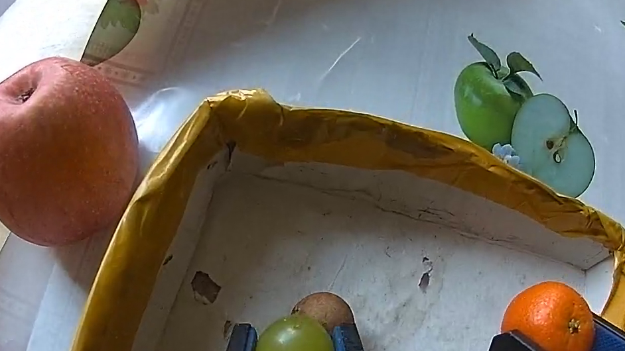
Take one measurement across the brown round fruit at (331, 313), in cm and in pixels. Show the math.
Actual size ≈ 1.8 cm
Edges: (303, 298), (350, 323)
Size in pixels = √((350 - 303)² + (323 - 298)²) = 53 px
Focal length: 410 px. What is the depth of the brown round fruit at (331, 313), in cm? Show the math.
Distance from the camera = focal length × actual size / size in pixels = 410 × 1.8 / 53 = 13.9 cm
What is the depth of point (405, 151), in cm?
13.7
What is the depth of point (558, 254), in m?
0.16
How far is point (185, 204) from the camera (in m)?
0.13
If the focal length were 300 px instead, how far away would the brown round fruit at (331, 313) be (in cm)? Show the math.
Distance from the camera = focal length × actual size / size in pixels = 300 × 1.8 / 53 = 10.2 cm
